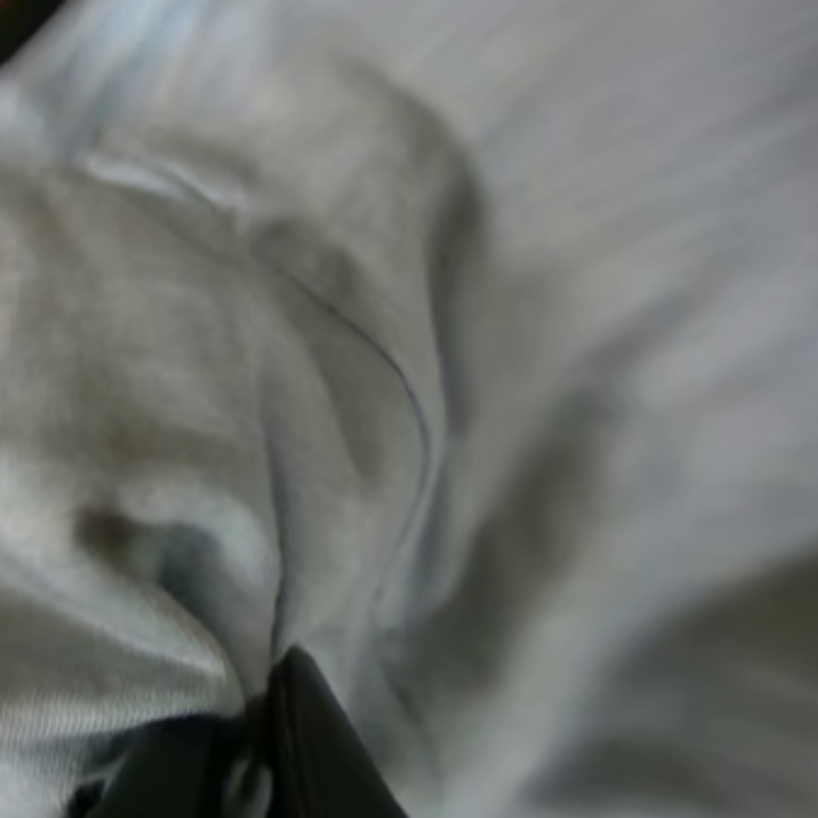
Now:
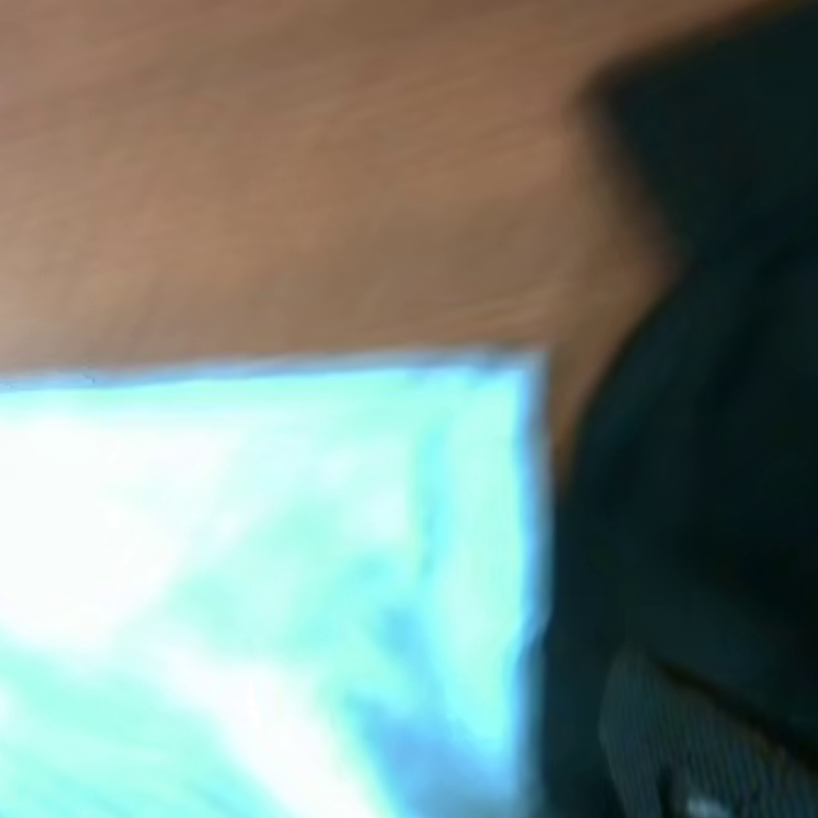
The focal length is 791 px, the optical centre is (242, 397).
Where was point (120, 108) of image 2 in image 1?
out of view
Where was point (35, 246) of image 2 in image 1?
out of view
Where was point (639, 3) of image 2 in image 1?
out of view
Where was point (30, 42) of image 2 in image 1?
out of view
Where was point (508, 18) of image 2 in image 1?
out of view
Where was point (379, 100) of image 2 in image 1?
out of view
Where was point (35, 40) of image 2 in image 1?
out of view
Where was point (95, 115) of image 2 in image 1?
out of view
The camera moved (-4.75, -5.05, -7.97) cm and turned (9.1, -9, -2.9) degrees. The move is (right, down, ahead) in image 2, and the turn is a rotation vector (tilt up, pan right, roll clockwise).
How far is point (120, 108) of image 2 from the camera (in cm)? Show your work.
Same point in image 1: out of view, so can't triangulate
Depth by eye ≈ 26.8 cm
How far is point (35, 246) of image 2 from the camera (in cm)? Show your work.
Same point in image 1: out of view, so can't triangulate
Depth by eye ≈ 26.9 cm
